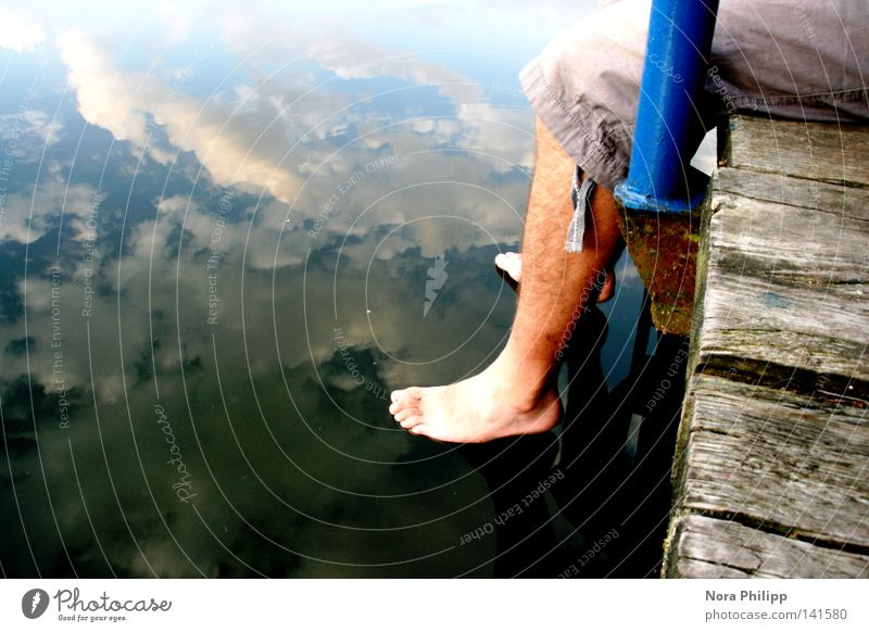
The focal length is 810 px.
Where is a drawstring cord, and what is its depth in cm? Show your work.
Location: (578, 212)
Opposite edges: (572, 251), (580, 169)
Span in pixels = √((580 − 572)² + (251 − 169)²) = 82 px
Physical span ≈ 11.0 cm
Depth = focal length × physical span / span in pixels = 810 × 11.0 / 82 = 108.7 cm
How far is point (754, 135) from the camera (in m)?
0.93
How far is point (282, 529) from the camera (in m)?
1.14
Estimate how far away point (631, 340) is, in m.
1.47
